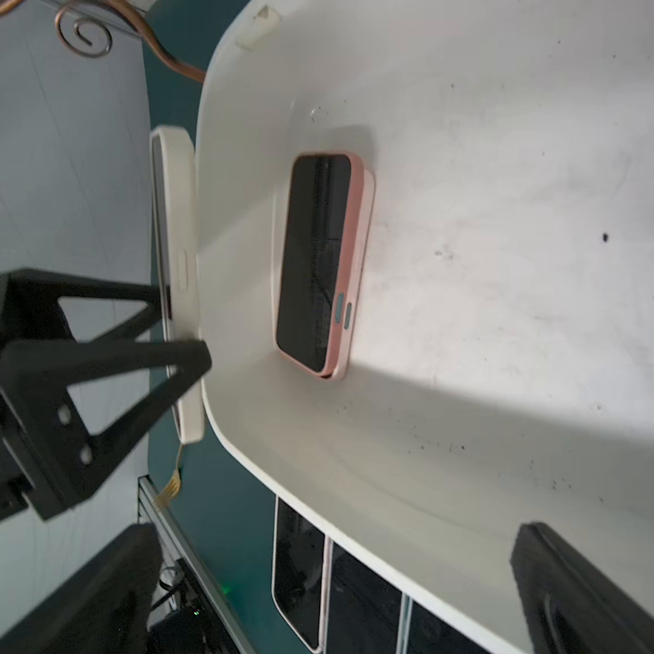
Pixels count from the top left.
| range to the white-cased phone near (178, 236) from gripper tips (meters) | 0.153 |
| the pink-cased phone near (324, 265) lateral displacement from the jaws (meters; count right as positive) | -0.003 |
| forward reach from the gripper tips to the pink-cased phone near (324, 265) (meters) | 0.202 |
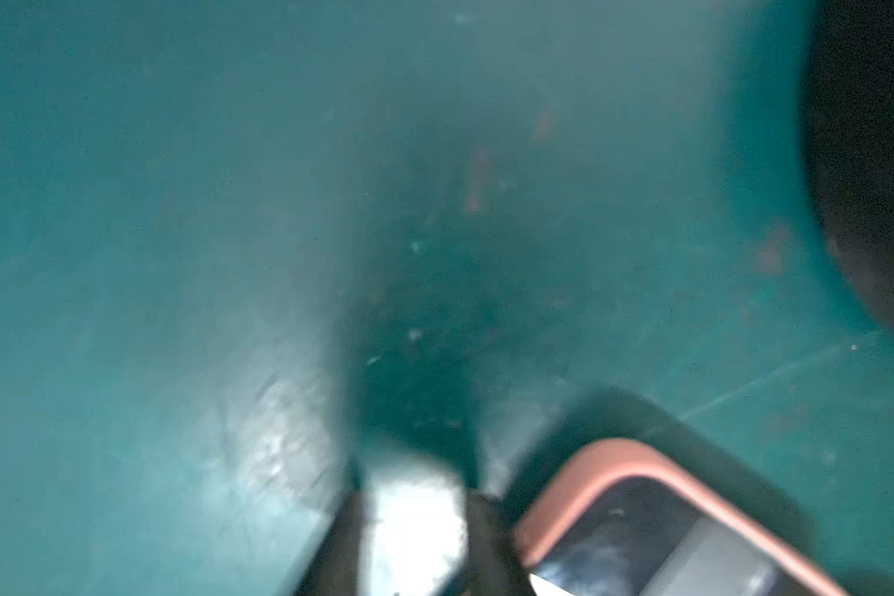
| range to the salmon case near (652, 564) from gripper tips (meters) | 0.055 |
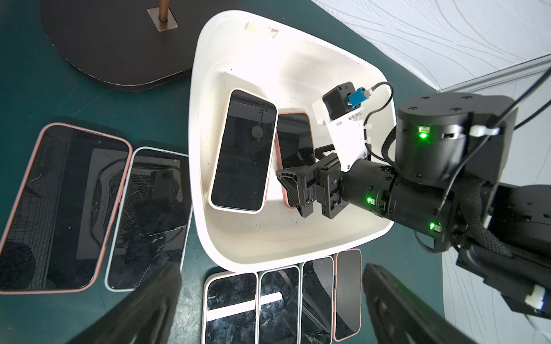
| range to the storage box near (253, 59) from gripper tips (meters) | 0.273 |
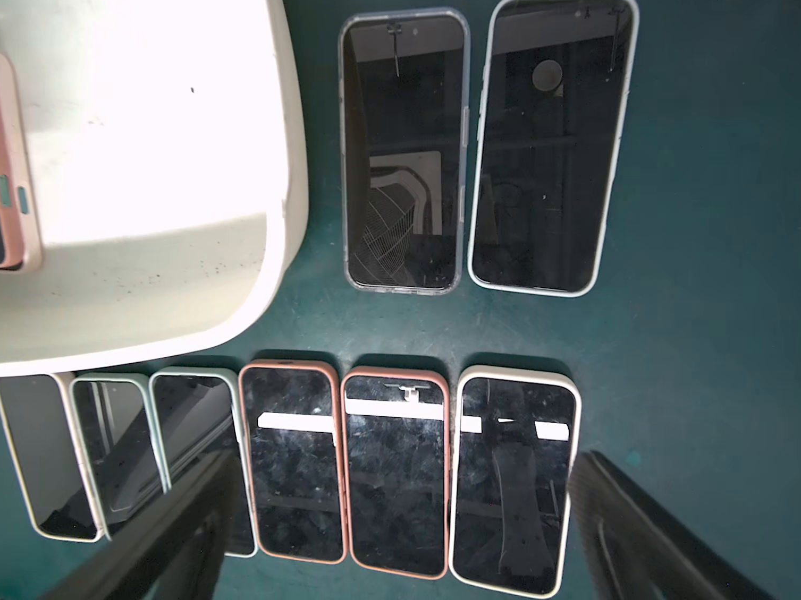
| range to the paler phone near (19, 145) from gripper tips (meters) | 0.350 |
